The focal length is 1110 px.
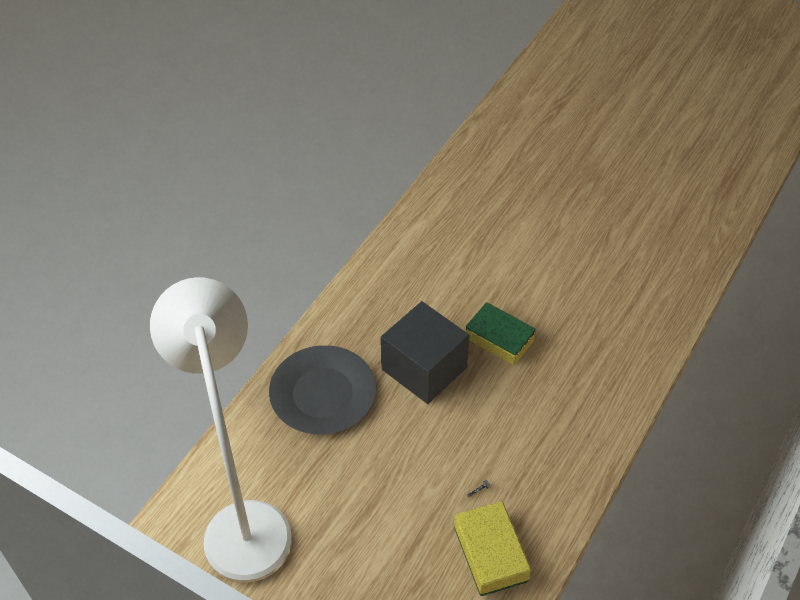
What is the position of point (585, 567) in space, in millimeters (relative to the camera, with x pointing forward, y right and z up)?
(2378, 398, -574)

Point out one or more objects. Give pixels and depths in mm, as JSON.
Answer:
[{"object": "box", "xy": [424, 352], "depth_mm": 1570}]

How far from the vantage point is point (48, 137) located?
320.9cm

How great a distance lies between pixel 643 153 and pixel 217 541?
1.00 metres

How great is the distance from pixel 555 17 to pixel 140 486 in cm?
136.2

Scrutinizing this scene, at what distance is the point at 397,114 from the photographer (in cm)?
326.6

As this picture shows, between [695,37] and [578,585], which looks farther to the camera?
[578,585]

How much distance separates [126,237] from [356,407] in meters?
1.56

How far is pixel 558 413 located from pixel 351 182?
160.9 centimetres

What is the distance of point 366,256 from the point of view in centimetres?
179.2

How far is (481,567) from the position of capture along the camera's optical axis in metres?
1.42

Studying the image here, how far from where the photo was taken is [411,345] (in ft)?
5.18

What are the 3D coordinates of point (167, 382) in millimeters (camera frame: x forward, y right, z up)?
(2678, -562, -199)

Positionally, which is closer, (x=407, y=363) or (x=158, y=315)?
(x=158, y=315)

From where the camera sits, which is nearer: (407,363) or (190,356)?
(190,356)

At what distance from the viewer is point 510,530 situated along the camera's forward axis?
4.761 ft

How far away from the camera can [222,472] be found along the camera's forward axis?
5.074 ft

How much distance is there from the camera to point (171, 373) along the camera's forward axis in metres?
2.69
